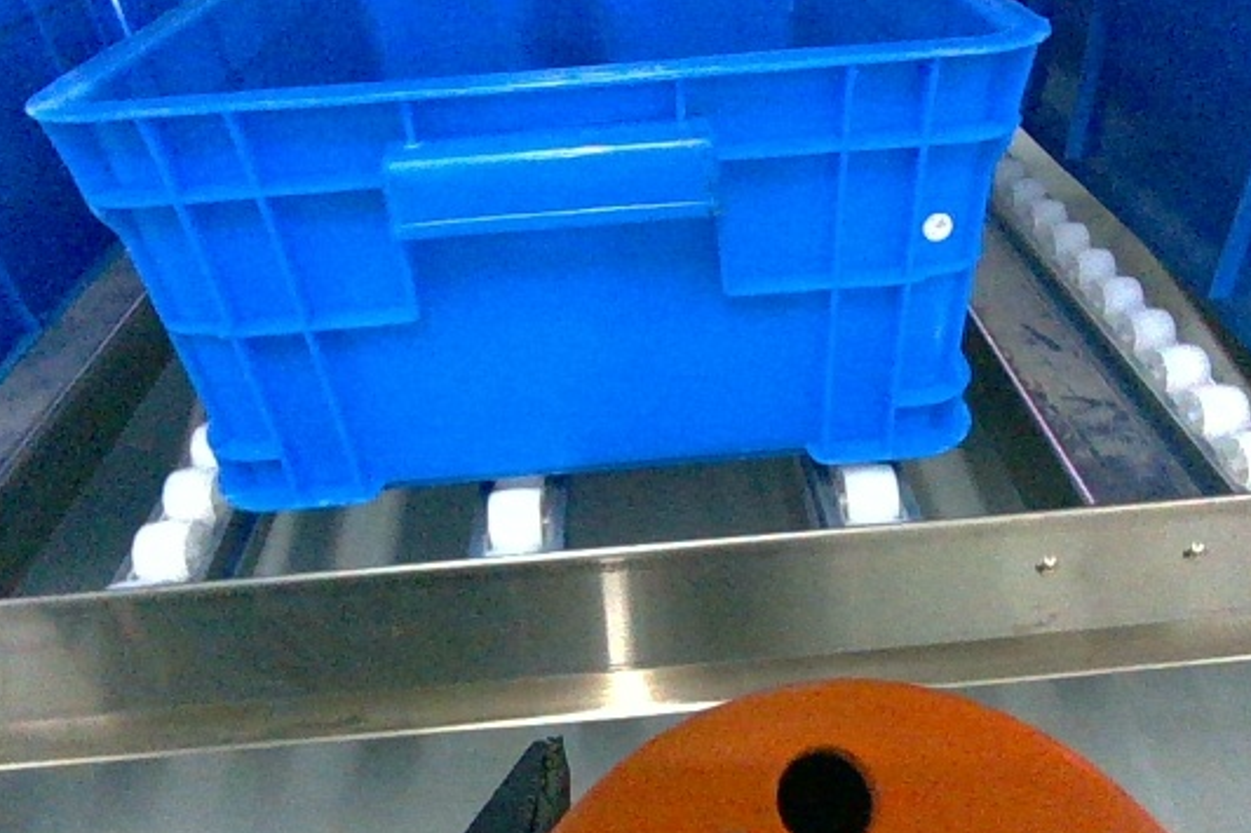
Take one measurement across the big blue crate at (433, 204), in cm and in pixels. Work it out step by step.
Real size ≈ 29.7 cm
Edge pixels: (119, 230), (996, 159)
Apparent size = √((996 − 119)² + (230 − 159)²) = 880 px
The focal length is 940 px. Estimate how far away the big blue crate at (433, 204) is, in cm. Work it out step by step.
Depth = focal length × real size / apparent size = 940 × 29.7 / 880 = 31.7 cm
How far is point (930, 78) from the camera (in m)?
0.29
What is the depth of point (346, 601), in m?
0.34
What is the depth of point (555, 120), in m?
0.29
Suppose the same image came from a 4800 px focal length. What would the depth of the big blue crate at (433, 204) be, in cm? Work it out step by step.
Depth = focal length × real size / apparent size = 4800 × 29.7 / 880 = 162.0 cm
